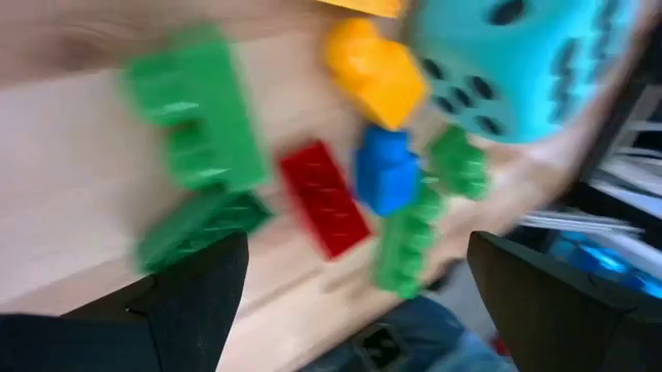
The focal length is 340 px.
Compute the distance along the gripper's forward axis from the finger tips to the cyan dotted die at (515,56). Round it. 2 in
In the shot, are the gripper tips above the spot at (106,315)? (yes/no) yes
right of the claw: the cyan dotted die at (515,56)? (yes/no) yes
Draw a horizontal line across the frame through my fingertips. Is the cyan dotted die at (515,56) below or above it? above
